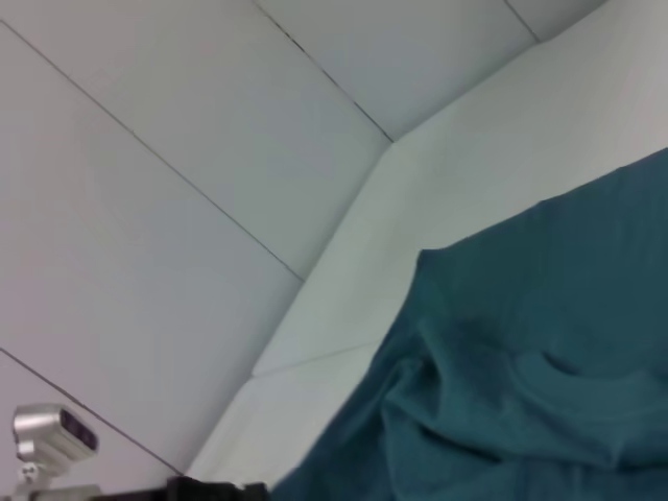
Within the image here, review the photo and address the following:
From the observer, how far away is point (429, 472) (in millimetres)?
493

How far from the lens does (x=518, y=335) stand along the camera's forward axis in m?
0.529

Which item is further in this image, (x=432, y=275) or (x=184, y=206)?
(x=184, y=206)

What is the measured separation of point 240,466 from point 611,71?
0.657 m

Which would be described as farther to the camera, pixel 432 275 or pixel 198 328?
pixel 198 328

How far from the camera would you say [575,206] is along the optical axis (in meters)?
0.597

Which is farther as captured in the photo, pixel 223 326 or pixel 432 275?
pixel 223 326

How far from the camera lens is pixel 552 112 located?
80.7cm

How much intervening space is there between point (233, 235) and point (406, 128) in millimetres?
439

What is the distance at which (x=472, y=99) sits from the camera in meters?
1.122

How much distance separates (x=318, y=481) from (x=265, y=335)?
50.1cm

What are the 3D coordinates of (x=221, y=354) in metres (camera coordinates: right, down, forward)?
(-0.193, 0.165, 1.035)

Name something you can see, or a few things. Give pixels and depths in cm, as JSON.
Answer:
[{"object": "shirt", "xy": [522, 365], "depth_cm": 49.8}]

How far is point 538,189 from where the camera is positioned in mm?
688

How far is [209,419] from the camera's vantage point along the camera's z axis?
1.001 meters

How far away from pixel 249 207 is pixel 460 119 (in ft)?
1.309

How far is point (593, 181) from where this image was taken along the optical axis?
1.979 feet

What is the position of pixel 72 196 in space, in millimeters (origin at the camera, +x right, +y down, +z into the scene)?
(-405, -86, 965)
